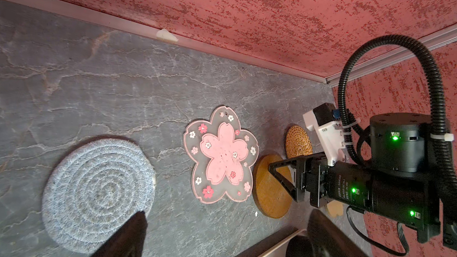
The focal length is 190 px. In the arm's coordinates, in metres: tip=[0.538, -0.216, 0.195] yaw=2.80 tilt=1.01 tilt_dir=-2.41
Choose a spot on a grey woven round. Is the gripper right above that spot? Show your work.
Grey woven round: at (100, 186)
Spot straight below the gripper: (139, 203)
Error right in the picture ≈ -0.043 m
Error up in the picture ≈ 0.017 m
Picture right, in the arm's axes = (cos(yaw), sin(yaw)) = (cos(2.80), sin(2.80)) = (-0.942, 0.335)
Picture up, in the arm's axes = (-sin(yaw), cos(yaw)) = (-0.335, -0.942)
Move = error right × picture right + error up × picture up = -0.043 × (-0.942, 0.335) + 0.017 × (-0.335, -0.942) = (0.035, -0.030) m
New position = tip + move = (0.538, -0.216) + (0.035, -0.030) = (0.573, -0.246) m
Length of the move = √(0.035² + (-0.030)²) = 0.046 m
Lined up (within 0.02 m)? 0.046 ≥ 0.02, so no
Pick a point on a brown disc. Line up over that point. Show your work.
Brown disc: at (273, 199)
Spot straight below the gripper: (139, 203)
Error right in the picture ≈ 0.234 m
Error up in the picture ≈ -0.001 m
Picture right, in the arm's axes = (cos(yaw), sin(yaw)) = (cos(2.80), sin(2.80)) = (-0.942, 0.335)
Picture up, in the arm's axes = (-sin(yaw), cos(yaw)) = (-0.335, -0.942)
Move = error right × picture right + error up × picture up = 0.234 × (-0.942, 0.335) + (-0.001) × (-0.335, -0.942) = (-0.220, 0.079) m
New position = tip + move = (0.538, -0.216) + (-0.220, 0.079) = (0.318, -0.137) m
Length of the move = √((-0.220)² + 0.079²) = 0.234 m
Lined up before moving (within 0.02 m)? 0.234 ≥ 0.02, so no
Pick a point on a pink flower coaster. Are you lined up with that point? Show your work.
Pink flower coaster: at (222, 149)
Spot straight below the gripper: (139, 203)
Error right in the picture ≈ 0.122 m
Error up in the picture ≈ 0.075 m
Picture right, in the arm's axes = (cos(yaw), sin(yaw)) = (cos(2.80), sin(2.80)) = (-0.942, 0.335)
Picture up, in the arm's axes = (-sin(yaw), cos(yaw)) = (-0.335, -0.942)
Move = error right × picture right + error up × picture up = 0.122 × (-0.942, 0.335) + 0.075 × (-0.335, -0.942) = (-0.140, -0.030) m
New position = tip + move = (0.538, -0.216) + (-0.140, -0.030) = (0.398, -0.246) m
Length of the move = √((-0.140)² + (-0.030)²) = 0.143 m
Lined up (within 0.02 m)? 0.143 ≥ 0.02, so no
